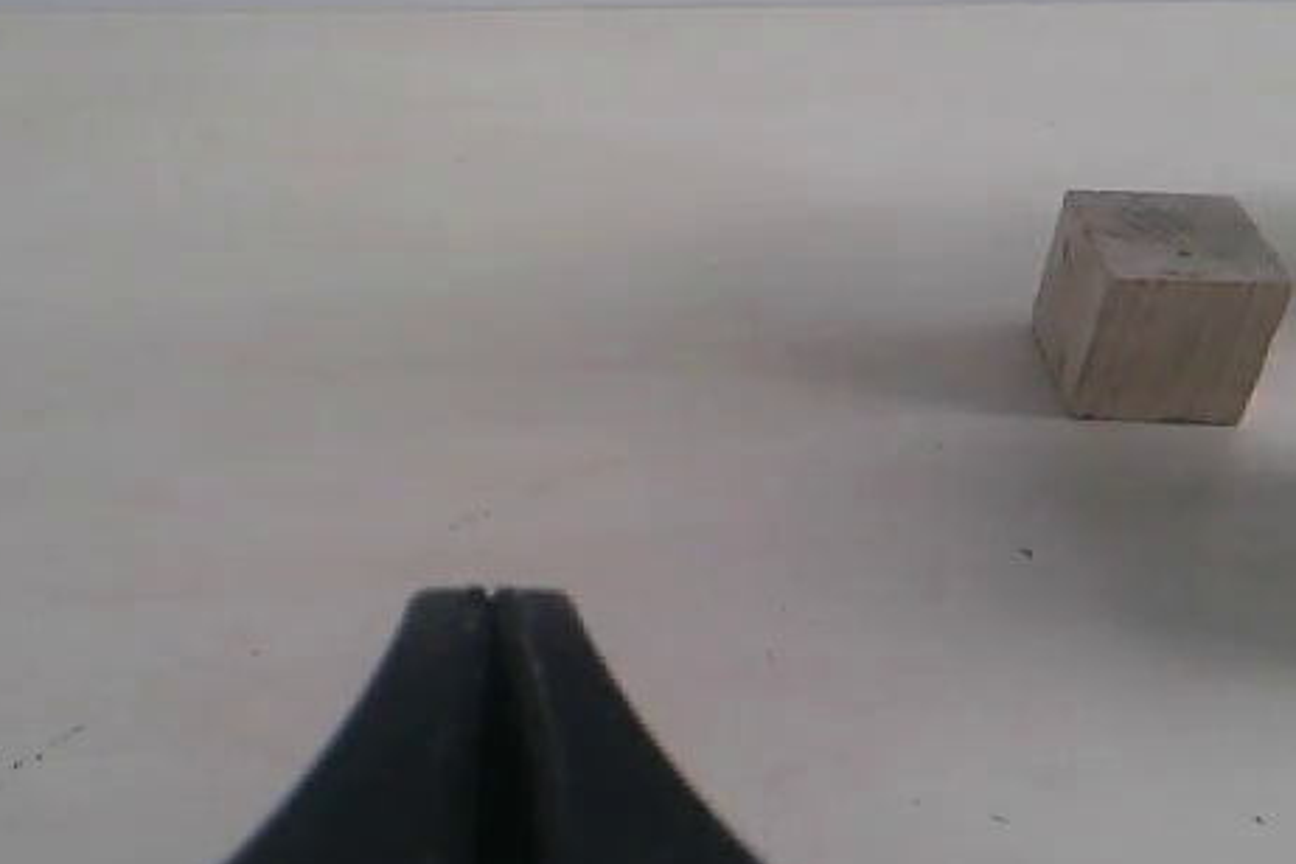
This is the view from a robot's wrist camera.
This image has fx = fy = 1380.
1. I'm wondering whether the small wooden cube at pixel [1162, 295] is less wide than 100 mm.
yep
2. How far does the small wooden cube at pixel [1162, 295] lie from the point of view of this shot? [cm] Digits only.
38.4
